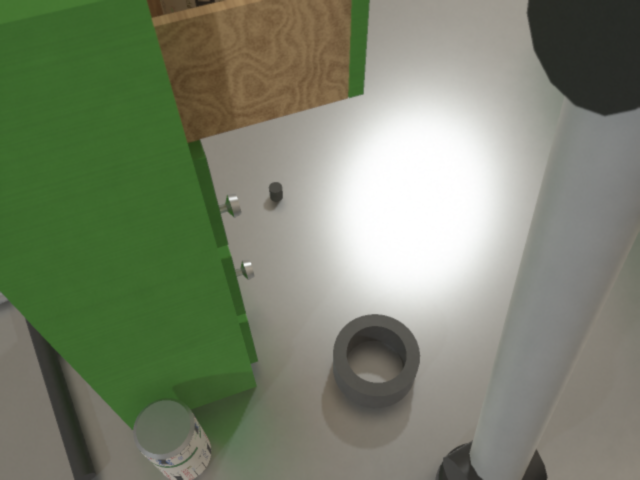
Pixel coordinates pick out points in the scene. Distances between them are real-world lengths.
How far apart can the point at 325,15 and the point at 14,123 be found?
0.200 metres

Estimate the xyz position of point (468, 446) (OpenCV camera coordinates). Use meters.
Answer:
(0.156, 0.217, 0.664)

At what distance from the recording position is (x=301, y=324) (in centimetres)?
87.3

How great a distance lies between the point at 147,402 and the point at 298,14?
516 millimetres

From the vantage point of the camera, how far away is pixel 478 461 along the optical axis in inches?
24.21

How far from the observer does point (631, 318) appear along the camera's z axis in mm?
872

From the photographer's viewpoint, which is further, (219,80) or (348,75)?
(348,75)

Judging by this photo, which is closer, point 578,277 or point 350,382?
point 578,277

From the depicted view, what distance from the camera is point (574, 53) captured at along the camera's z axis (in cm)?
25.9

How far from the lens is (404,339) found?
80.8 centimetres

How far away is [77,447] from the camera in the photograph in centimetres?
76.3

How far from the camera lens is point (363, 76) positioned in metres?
0.462

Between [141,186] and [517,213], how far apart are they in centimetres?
68.0

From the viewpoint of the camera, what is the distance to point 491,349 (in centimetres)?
85.0

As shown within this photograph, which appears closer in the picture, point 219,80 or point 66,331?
point 219,80

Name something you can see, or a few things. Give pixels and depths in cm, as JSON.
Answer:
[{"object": "can", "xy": [172, 439], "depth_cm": 67.1}]

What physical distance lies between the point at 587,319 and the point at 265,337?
53.5 centimetres

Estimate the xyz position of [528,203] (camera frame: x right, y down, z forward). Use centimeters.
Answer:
(32.2, -5.6, 97.7)
